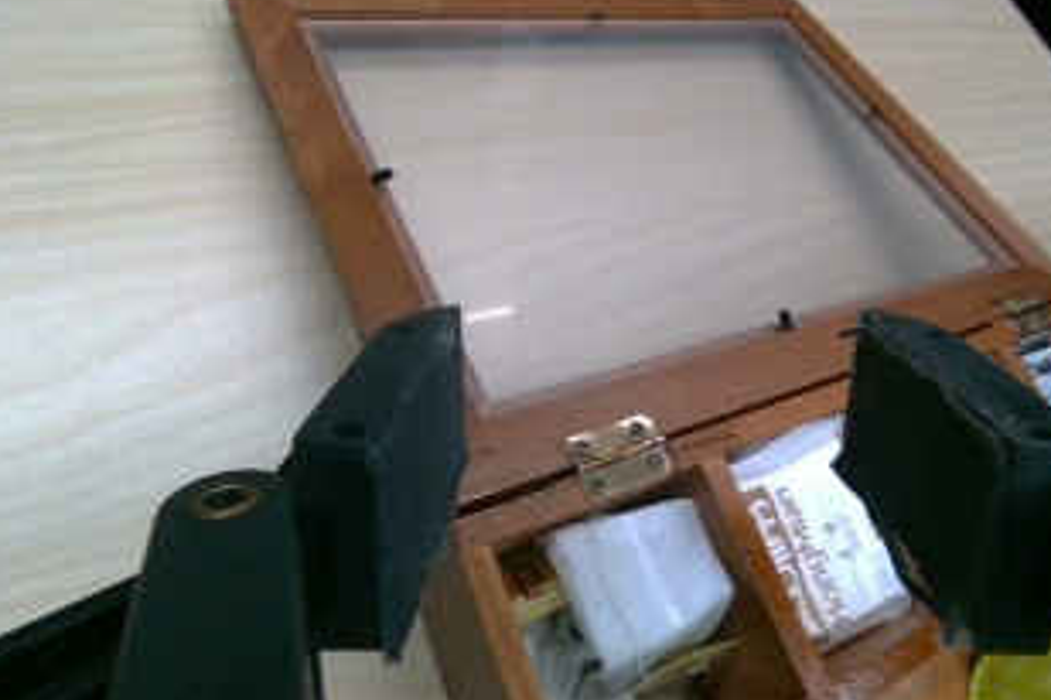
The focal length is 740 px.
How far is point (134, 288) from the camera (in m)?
0.20
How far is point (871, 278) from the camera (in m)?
0.31
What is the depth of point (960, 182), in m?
0.30
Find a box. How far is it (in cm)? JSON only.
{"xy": [615, 165], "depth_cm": 28.6}
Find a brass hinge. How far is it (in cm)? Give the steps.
Pixel: (619, 455)
Edge pixels: (607, 429), (631, 485)
Size in pixels = sqrt((631 - 607)^2 + (485 - 429)^2) = 61 px
Physical size: about 1.4 cm
Depth = focal length * physical size / size in pixels = 740 * 1.4 / 61 = 17.0 cm
